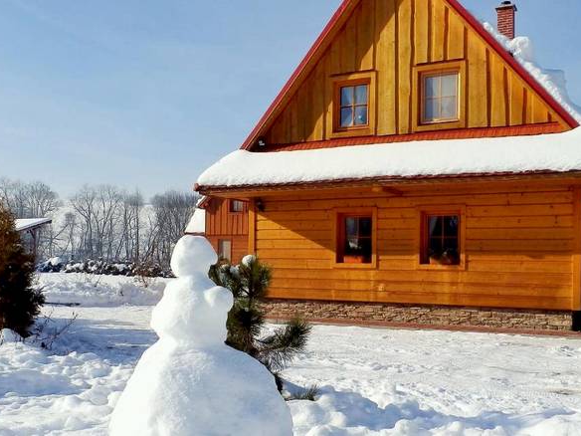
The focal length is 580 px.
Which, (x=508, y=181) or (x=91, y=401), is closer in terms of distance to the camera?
(x=91, y=401)

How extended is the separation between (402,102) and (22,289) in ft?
24.7

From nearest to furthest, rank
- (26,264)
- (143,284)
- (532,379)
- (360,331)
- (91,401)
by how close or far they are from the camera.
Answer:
(91,401), (532,379), (26,264), (360,331), (143,284)

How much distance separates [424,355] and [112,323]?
650cm

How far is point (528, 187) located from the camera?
9996 mm

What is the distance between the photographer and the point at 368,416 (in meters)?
4.74

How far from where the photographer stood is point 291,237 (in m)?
12.1

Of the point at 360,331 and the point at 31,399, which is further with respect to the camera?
the point at 360,331

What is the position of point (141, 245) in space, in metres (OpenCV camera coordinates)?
(-19.85, 3.66, 77.57)

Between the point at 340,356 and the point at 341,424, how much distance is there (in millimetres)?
3147

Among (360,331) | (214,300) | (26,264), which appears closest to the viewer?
(214,300)

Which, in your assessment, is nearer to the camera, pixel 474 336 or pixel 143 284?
pixel 474 336

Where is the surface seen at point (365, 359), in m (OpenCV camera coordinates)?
(0.97, 1.82, 7.40)

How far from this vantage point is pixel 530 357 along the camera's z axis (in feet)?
24.9

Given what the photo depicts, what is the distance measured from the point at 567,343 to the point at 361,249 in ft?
13.9

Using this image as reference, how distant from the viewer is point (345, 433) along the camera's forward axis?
4245mm

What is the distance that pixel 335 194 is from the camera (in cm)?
1160

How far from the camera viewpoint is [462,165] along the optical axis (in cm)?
960

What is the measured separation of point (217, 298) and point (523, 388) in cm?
454

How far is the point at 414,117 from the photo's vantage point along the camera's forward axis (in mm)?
11257

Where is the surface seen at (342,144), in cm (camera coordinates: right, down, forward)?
(107, -150, 1178)

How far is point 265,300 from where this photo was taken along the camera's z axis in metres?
5.21

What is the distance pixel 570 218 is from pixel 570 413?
5.61m
